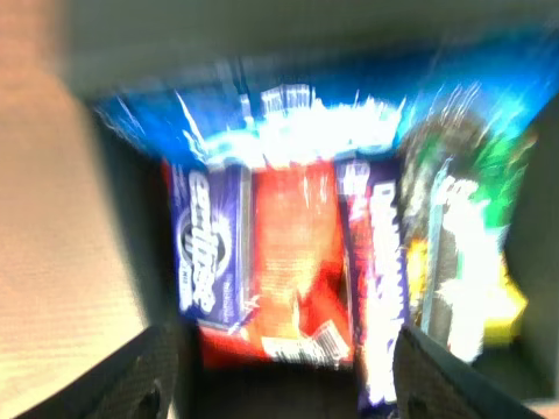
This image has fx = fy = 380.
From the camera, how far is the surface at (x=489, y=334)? 8.0 inches
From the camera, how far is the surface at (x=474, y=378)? 2.5 inches
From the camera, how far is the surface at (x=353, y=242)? 6.6 inches
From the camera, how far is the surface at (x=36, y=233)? 9.6 inches
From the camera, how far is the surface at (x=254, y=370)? 8.9 inches
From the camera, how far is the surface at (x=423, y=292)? 6.9 inches
